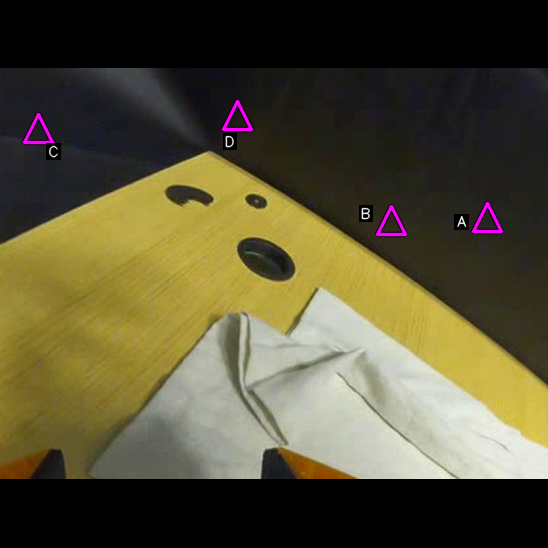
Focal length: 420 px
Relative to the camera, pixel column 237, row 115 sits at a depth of 40cm.
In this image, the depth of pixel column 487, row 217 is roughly 35cm.
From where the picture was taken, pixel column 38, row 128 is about 46cm away.
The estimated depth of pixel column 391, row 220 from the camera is 40cm.
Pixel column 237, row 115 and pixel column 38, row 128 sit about 29cm from each other.
